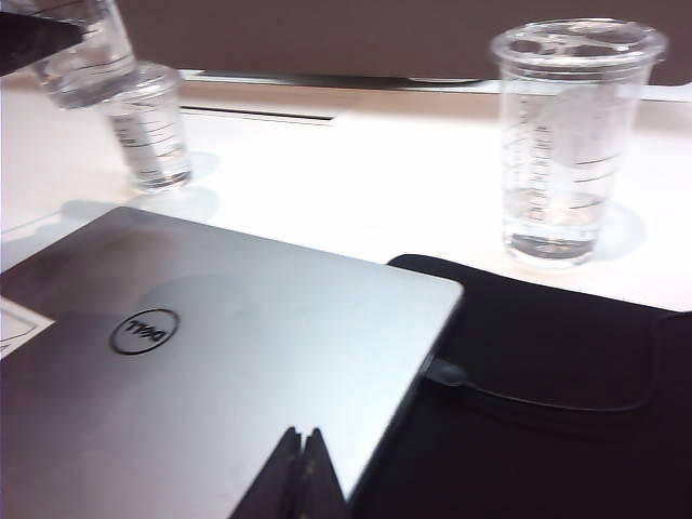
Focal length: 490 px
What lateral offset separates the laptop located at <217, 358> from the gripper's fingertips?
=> left: 68mm
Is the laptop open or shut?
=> Shut
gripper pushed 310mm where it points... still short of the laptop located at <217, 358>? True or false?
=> false
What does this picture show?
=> A silver Dell laptop lies on a white table with a black mat and clear plastic cups around it, and dark gripper tips are visible at the bottom edge.
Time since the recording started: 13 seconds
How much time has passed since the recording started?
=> 13 seconds
